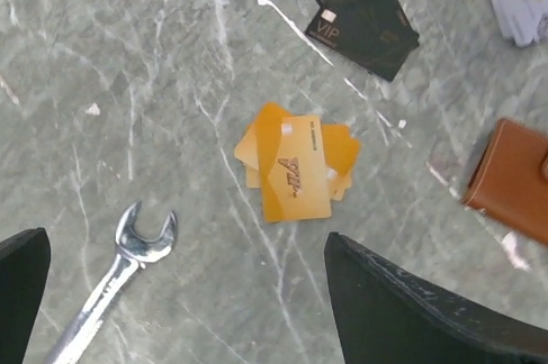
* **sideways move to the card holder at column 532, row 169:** Right 262 mm.
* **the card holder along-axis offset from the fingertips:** 171 mm.
